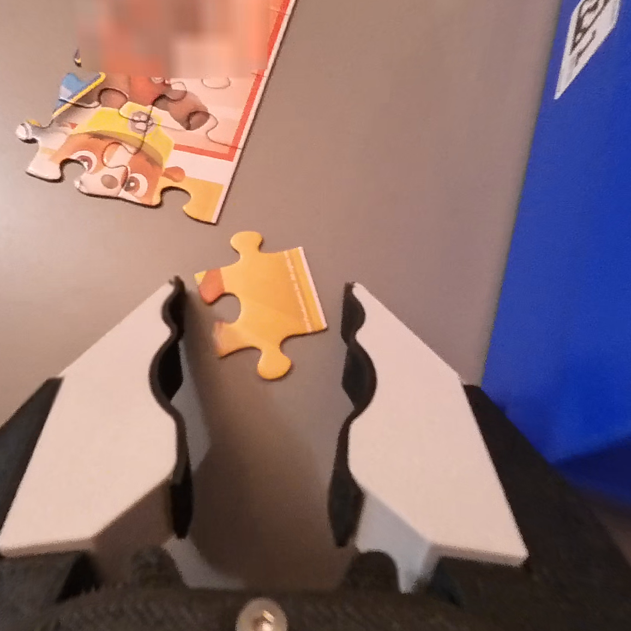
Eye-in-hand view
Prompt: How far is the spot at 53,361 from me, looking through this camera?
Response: 141 millimetres.

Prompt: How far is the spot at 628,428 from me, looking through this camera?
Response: 74 millimetres.

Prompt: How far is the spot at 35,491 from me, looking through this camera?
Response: 63 millimetres.

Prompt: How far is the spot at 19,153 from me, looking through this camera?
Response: 159 millimetres.

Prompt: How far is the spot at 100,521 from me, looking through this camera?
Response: 60 millimetres.

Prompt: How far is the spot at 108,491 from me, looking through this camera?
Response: 65 millimetres.

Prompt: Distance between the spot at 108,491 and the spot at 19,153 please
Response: 155 millimetres.

